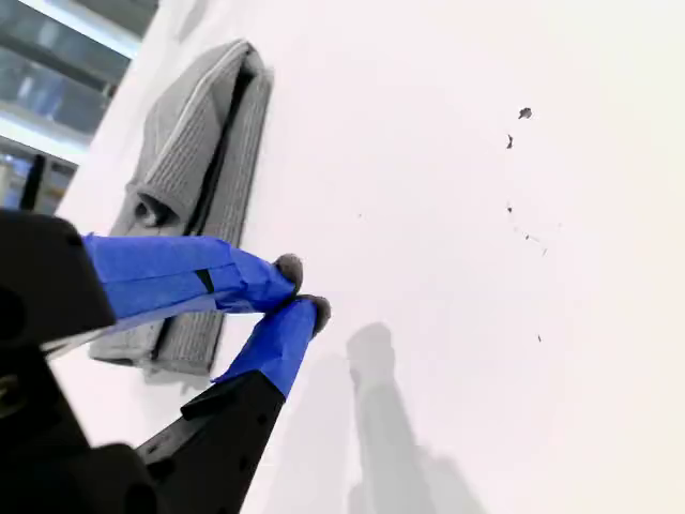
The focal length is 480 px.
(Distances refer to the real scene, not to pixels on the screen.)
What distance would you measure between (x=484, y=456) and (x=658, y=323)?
0.154 ft

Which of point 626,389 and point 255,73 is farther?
point 255,73

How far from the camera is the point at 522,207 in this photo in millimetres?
123

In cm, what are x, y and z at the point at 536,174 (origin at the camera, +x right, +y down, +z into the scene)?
(4.8, -2.1, 12.3)

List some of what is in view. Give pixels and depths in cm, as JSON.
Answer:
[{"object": "towel", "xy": [199, 138], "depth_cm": 26.2}]

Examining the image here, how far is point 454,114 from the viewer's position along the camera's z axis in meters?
0.153

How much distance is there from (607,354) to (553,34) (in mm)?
87

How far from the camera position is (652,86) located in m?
0.109

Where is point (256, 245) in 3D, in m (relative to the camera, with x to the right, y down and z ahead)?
(-0.041, -0.005, 0.220)

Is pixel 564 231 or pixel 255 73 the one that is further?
pixel 255 73

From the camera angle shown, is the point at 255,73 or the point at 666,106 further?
the point at 255,73

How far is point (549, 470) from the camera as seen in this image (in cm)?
10.1

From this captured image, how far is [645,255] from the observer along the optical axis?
0.099 metres

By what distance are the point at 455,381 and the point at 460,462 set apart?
0.019 meters

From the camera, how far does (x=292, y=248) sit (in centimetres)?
19.6

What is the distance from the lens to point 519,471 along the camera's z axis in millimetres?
105

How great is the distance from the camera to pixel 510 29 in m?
0.145

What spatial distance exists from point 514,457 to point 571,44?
0.103m
